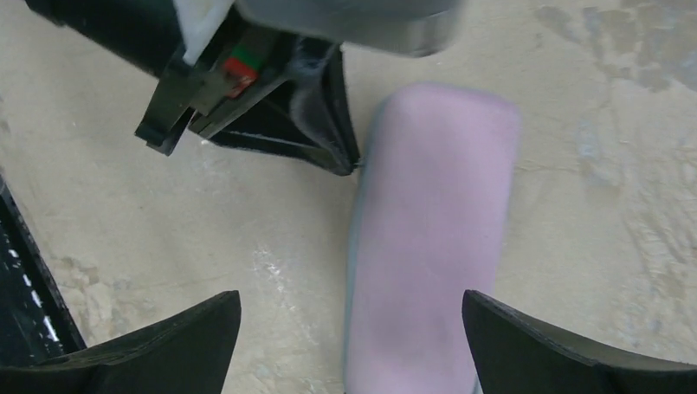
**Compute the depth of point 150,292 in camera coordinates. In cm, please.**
25.4 centimetres.

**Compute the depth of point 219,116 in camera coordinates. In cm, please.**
14.3 centimetres.

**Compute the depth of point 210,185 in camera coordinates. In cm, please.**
24.9 centimetres.

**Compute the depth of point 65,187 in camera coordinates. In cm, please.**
25.7 centimetres.

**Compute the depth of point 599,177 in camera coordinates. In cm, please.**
23.0 centimetres.

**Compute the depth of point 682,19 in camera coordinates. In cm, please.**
22.4 centimetres.

